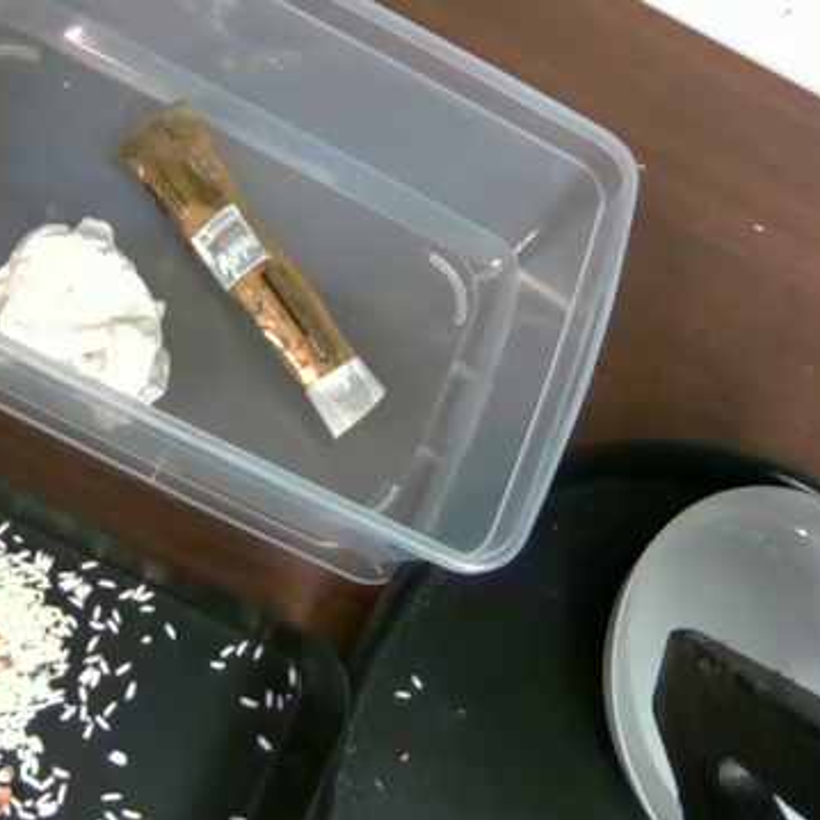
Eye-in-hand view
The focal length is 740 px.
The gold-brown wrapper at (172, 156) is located 29.1 centimeters from the end effector's fingertips.
